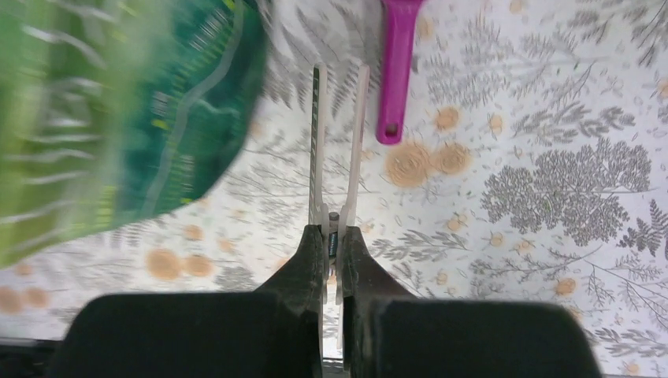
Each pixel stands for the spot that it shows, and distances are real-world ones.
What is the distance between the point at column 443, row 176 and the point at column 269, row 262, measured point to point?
20.4 cm
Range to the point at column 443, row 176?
33.1 cm
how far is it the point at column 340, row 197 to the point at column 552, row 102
21.3 cm
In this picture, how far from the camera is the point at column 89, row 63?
16.5 cm
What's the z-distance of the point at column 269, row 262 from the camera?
37.1 cm
